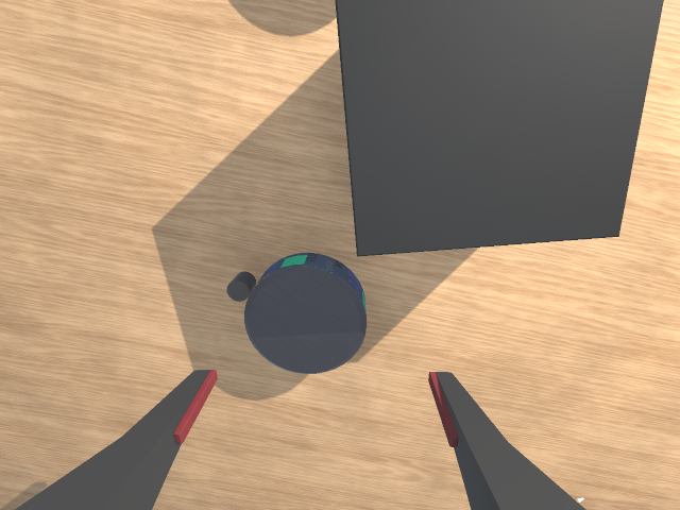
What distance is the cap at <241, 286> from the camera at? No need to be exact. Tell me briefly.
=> The distance between the lens and the cap at <241, 286> is 24 centimetres.
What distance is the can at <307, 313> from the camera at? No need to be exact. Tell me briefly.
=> The distance between the lens and the can at <307, 313> is 22 centimetres.
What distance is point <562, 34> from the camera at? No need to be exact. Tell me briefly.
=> The distance between the lens and point <562, 34> is 12 centimetres.
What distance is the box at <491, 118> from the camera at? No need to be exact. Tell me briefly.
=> The distance between the lens and the box at <491, 118> is 13 centimetres.
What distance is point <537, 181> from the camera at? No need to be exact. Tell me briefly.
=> The distance between the lens and point <537, 181> is 14 centimetres.
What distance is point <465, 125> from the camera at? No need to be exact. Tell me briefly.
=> The distance between the lens and point <465, 125> is 13 centimetres.
